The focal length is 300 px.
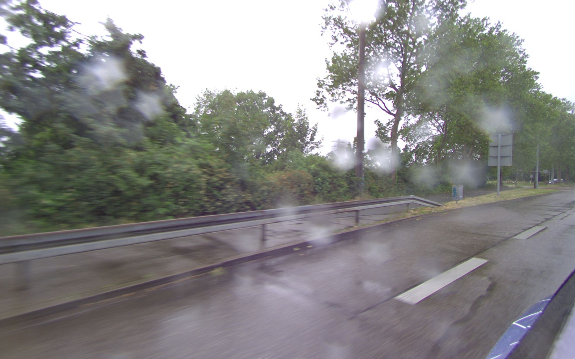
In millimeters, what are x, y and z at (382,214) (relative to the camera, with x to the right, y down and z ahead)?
(3681, 1368, 11085)

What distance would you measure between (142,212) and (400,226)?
24.7 ft

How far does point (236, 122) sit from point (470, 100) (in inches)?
706

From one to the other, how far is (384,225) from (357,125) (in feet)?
29.2

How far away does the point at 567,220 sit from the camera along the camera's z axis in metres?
10.8

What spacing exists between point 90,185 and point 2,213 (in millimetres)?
1615

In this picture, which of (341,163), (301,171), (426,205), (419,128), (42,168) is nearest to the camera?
(42,168)

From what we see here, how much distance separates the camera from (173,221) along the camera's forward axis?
8.38 meters

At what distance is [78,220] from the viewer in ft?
22.0

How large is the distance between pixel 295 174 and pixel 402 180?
37.6 feet

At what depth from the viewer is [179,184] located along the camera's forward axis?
27.8ft

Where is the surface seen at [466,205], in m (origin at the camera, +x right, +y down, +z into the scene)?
(9.22, 1.43, 15.03)

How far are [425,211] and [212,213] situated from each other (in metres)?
8.31

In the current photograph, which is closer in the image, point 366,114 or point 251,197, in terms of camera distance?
point 251,197

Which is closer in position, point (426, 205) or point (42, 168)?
point (42, 168)

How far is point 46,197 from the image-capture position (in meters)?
6.38

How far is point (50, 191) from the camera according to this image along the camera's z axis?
21.7 feet

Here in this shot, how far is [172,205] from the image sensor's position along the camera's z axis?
8166 mm

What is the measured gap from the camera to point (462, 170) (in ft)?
117

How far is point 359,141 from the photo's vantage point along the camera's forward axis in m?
16.7

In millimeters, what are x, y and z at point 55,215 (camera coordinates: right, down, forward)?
(-4928, 825, 6433)

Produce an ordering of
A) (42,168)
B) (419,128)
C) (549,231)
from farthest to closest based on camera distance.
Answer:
(419,128) → (549,231) → (42,168)

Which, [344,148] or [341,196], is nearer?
[341,196]
